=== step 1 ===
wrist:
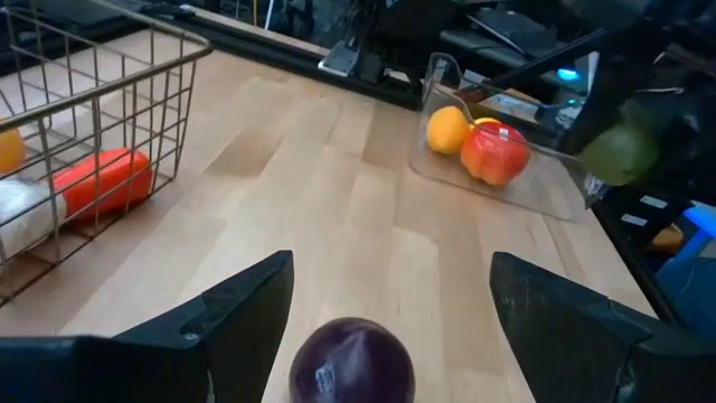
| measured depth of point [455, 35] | 87.6 cm |
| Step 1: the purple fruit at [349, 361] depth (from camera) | 19.0 cm |
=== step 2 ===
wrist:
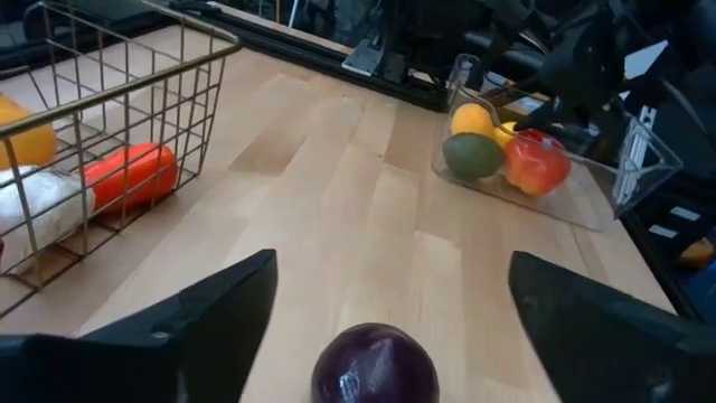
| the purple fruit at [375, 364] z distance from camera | 18.7 cm |
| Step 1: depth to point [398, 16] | 51.2 cm |
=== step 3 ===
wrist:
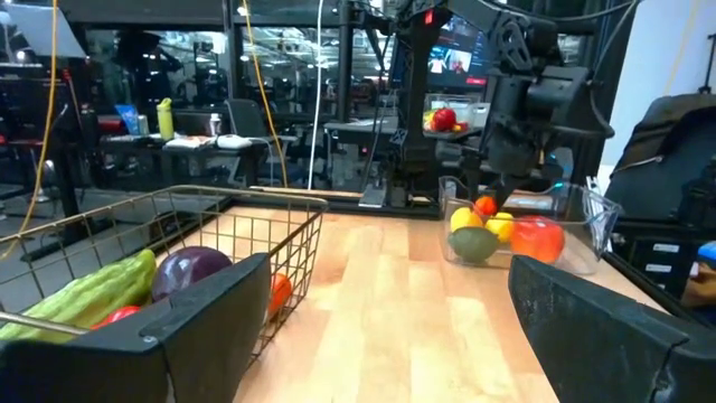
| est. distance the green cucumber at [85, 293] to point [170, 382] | 30.2 cm |
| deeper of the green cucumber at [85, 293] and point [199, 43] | Point [199, 43] |
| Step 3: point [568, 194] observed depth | 71.8 cm |
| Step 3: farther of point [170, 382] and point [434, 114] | Point [434, 114] |
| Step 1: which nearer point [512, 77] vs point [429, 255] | Point [429, 255] |
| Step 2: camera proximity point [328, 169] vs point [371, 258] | Point [371, 258] |
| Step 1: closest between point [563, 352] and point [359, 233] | Point [563, 352] |
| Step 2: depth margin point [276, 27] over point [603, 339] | 63.6 cm |
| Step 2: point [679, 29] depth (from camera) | 30.0 cm |
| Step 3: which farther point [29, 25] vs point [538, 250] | Point [29, 25] |
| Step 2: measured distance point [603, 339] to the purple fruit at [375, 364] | 13.5 cm |
